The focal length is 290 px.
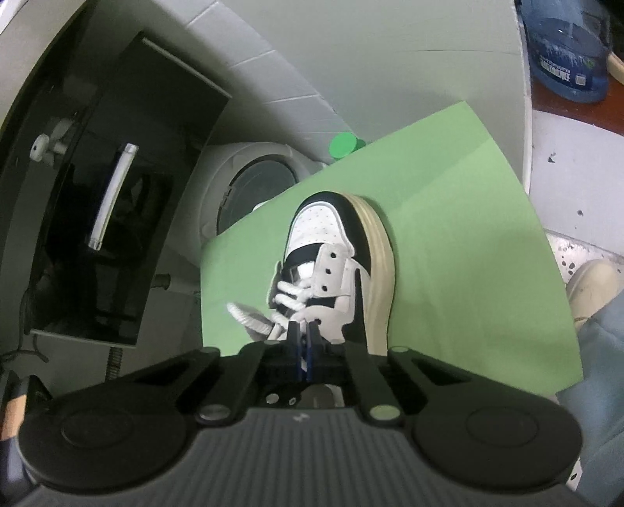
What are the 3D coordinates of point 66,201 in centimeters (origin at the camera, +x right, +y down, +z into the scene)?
(-30.8, -7.7, 28.3)

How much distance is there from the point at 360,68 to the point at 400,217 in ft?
0.612

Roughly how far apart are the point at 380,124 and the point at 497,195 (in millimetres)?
232

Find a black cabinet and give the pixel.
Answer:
[117,194]

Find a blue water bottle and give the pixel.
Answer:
(565, 57)

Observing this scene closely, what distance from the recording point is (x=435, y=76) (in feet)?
0.797

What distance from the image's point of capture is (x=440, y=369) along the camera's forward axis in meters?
0.072

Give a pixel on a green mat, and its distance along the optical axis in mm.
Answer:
[468,234], 232 mm

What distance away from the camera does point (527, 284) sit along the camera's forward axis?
189mm

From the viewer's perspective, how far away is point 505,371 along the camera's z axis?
7.17 inches

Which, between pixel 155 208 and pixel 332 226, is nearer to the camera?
pixel 332 226

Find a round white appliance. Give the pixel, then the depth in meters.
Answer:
[254, 174], 0.521 meters

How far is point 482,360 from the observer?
0.648ft

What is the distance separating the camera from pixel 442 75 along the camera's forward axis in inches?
9.32

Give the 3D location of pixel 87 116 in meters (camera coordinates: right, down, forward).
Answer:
(-0.281, -0.189, 0.271)

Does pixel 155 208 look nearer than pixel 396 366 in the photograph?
No

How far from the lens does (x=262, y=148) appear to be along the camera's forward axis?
515mm

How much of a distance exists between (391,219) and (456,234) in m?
0.070

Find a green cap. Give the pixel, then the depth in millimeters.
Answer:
[344, 145], 403 millimeters

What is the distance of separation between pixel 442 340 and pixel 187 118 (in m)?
0.443

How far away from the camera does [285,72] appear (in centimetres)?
34.5

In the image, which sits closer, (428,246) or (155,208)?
(428,246)
